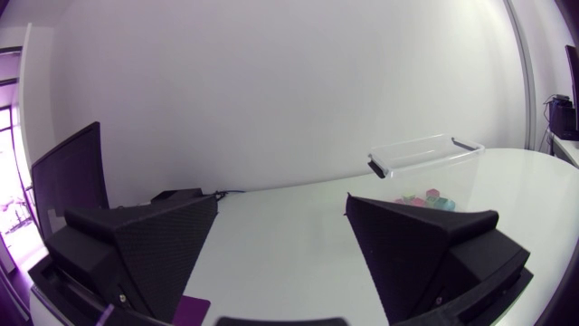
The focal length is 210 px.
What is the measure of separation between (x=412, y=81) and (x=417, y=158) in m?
0.382

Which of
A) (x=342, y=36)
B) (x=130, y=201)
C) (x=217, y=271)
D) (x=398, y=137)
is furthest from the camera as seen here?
(x=130, y=201)

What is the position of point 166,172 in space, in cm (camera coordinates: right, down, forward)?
(-56.8, 12.2, 89.7)

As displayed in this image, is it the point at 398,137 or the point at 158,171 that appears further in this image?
the point at 158,171

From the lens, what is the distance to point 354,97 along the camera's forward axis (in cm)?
71.8

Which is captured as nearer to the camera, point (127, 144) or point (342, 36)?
point (342, 36)

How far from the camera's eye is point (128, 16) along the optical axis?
69.7 centimetres

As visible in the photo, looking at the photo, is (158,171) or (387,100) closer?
(387,100)

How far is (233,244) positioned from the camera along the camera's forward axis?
511 millimetres

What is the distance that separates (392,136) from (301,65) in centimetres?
45.1

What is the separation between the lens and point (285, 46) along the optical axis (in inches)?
27.40

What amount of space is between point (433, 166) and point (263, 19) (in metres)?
0.730

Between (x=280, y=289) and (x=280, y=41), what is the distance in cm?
76.3

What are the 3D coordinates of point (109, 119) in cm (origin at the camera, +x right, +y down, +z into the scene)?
(-98.2, -16.5, 86.7)

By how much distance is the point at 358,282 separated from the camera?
30.4 centimetres

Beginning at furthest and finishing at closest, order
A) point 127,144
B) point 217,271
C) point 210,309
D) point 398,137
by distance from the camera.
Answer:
point 127,144 > point 398,137 > point 217,271 > point 210,309

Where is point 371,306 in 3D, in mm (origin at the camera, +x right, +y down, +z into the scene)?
(150, 264, 240)

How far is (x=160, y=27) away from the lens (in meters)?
0.710

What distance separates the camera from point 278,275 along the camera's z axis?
0.372 metres

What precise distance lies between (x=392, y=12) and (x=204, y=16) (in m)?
0.768

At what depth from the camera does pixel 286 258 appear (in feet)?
1.383

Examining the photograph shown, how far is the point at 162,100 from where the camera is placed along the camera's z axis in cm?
80.1

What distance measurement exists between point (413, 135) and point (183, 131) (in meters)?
0.988
